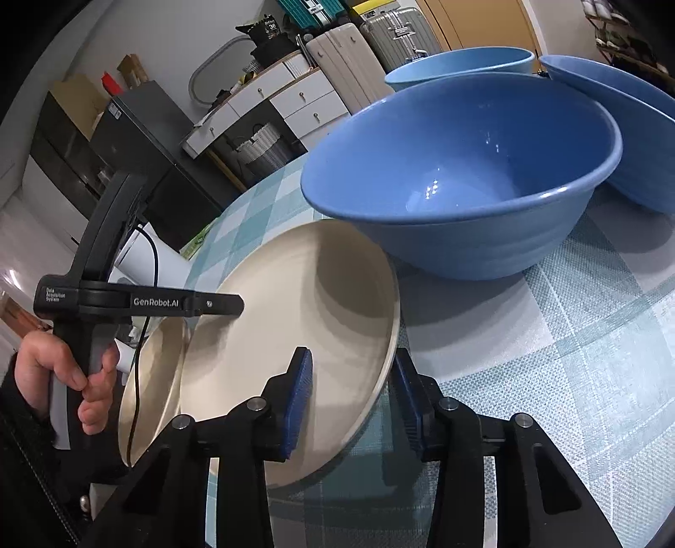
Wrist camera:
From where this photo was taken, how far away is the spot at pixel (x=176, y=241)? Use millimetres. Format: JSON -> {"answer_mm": 1828}
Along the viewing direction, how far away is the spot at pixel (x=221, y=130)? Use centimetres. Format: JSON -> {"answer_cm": 122.3}
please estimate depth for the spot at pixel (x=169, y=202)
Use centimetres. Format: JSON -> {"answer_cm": 152.8}
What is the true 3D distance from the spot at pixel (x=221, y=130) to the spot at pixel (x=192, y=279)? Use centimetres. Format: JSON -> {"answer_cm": 141.6}
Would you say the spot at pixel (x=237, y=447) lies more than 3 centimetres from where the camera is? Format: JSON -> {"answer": true}
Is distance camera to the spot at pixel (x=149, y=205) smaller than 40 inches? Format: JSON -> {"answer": false}
